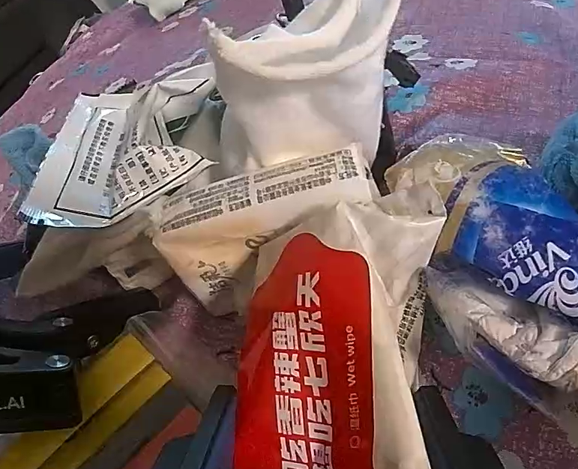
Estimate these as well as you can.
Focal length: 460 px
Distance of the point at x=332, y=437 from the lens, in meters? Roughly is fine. Roughly 0.09 m
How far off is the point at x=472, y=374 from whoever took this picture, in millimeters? Roughly 120 mm
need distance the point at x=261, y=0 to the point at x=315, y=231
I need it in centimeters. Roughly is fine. Roughly 38 cm
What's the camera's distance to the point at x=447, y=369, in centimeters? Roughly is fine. Roughly 12 cm
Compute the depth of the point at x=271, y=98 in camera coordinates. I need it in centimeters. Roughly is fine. Roughly 12 cm
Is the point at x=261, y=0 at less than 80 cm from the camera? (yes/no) Yes
